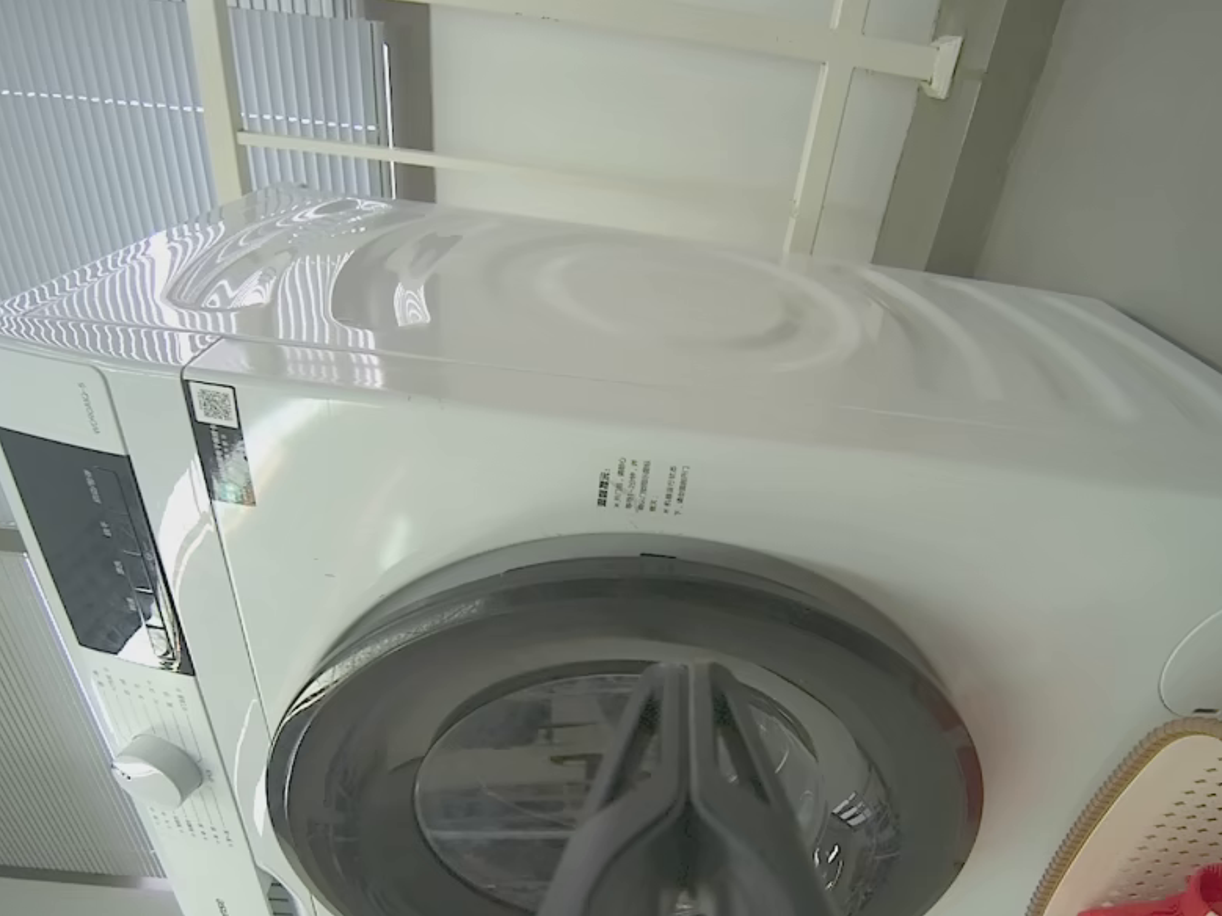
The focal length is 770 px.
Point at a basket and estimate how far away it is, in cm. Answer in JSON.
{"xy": [1218, 799], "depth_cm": 47.1}
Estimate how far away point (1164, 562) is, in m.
0.414
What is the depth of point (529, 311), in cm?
48.5
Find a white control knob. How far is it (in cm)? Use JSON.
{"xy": [157, 770], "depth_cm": 51.3}
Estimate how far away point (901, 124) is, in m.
1.031
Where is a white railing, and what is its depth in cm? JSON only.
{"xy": [833, 46], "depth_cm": 93.8}
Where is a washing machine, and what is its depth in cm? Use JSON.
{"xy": [444, 461], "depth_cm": 38.1}
